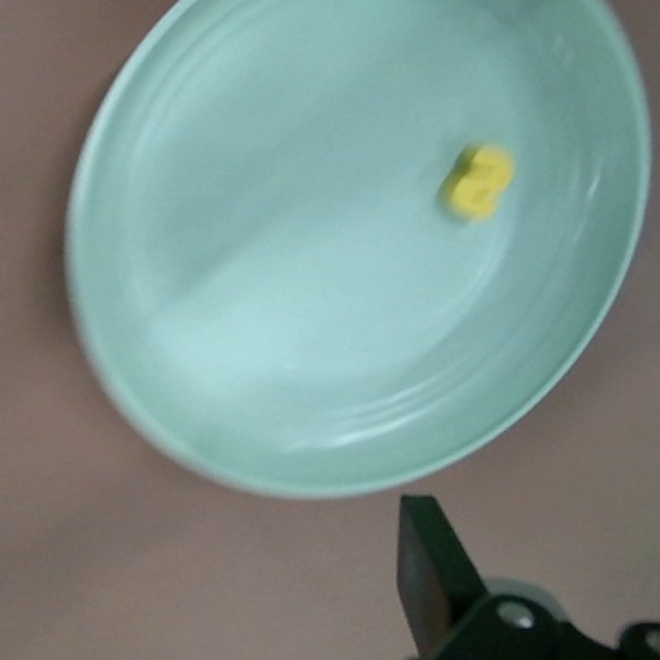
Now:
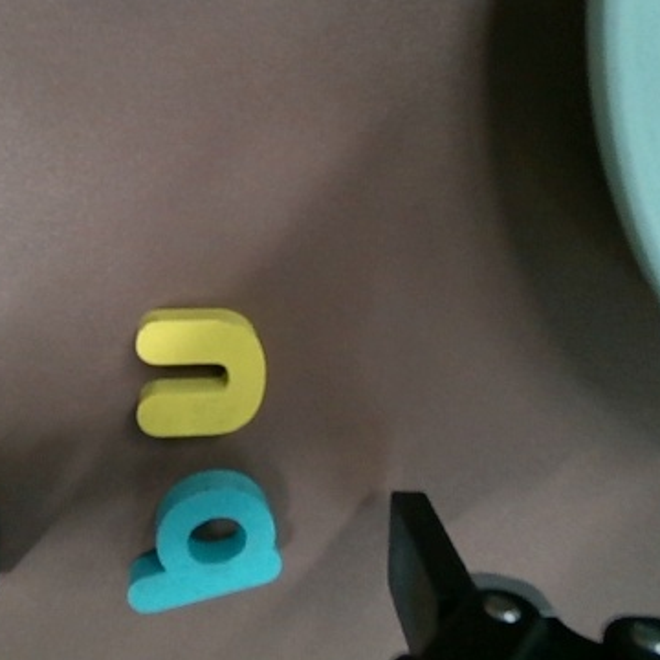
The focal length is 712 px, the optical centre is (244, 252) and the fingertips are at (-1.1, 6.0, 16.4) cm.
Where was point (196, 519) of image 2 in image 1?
out of view
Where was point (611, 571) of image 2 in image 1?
[103, 517]
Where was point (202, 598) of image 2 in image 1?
out of view
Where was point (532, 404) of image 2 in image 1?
[71, 426]
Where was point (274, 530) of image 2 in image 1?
out of view
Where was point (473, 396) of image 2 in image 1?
[35, 418]
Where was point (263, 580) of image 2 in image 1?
out of view
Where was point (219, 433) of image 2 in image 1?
out of view
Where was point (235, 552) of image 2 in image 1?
out of view
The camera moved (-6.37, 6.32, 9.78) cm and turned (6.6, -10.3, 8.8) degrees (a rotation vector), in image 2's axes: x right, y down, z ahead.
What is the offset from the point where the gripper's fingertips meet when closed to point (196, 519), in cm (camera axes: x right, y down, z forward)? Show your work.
Match in image 1: out of view, so can't triangulate
Estimated depth ~ 14.1 cm
Right of the camera = (x - centre x) * depth / focal length = (196 - 244) * 14.1 / 712 = -1.0 cm
Down from the camera = (y - centre y) * depth / focal length = (519 - 252) * 14.1 / 712 = 5.3 cm
From the fingertips = (right, down, depth) - fingertips = (-1.0, 5.3, 14.1) - (-1.1, 6.0, 16.4) = (0.1, -0.7, -2.3) cm
Would the fingertips close on that exact spot? yes
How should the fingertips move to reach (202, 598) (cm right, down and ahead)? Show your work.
Match in image 1: out of view, so can't triangulate
Estimated depth ~ 14.4 cm
Right of the camera = (x - centre x) * depth / focal length = (202 - 244) * 14.4 / 712 = -0.8 cm
Down from the camera = (y - centre y) * depth / focal length = (598 - 252) * 14.4 / 712 = 7.0 cm
From the fingertips = (right, down, depth) - fingertips = (-0.8, 7.0, 14.4) - (-1.1, 6.0, 16.4) = (0.3, 1.0, -2.0) cm
Would the fingertips close on that exact spot? yes
